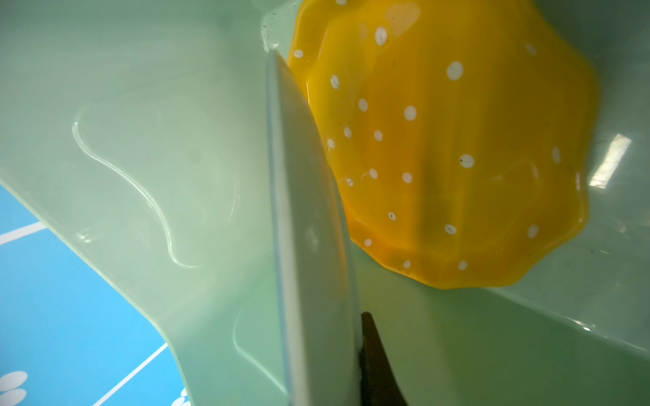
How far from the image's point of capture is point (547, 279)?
14.1 cm

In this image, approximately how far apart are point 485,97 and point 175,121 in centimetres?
21.1

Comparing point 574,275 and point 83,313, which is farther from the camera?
point 83,313

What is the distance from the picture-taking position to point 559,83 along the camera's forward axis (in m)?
0.090

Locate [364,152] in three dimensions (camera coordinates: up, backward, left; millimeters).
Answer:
(32, -173, -16)

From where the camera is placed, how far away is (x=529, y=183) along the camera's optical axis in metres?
0.113

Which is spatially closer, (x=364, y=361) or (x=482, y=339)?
(x=364, y=361)

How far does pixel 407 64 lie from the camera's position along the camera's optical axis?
121 mm

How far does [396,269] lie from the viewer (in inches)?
7.67

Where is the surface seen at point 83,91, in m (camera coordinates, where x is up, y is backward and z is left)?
(0.061, -0.142, 0.163)

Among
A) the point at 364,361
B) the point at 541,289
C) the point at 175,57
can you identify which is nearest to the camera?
the point at 364,361

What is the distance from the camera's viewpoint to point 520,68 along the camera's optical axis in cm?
9.4

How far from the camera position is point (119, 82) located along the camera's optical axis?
151mm

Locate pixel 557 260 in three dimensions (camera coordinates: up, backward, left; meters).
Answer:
(-0.034, -0.131, -0.124)

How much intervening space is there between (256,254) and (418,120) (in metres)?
0.202

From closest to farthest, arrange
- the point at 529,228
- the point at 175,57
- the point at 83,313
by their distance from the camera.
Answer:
the point at 529,228 < the point at 175,57 < the point at 83,313

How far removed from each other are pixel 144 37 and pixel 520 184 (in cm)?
24.4

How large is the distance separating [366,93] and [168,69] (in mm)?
147

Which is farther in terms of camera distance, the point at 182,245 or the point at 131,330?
the point at 131,330

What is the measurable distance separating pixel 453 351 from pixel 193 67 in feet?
0.874

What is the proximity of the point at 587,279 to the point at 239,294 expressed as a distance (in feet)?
0.862

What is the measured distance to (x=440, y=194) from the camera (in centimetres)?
14.9

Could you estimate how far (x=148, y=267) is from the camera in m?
0.191
